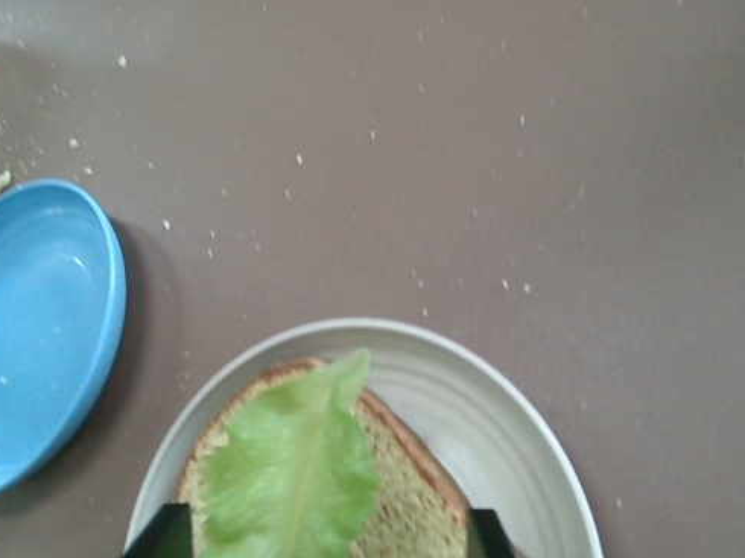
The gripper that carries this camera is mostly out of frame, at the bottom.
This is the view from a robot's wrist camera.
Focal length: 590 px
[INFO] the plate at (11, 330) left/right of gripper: Left.
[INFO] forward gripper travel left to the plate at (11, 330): 22.4 centimeters.
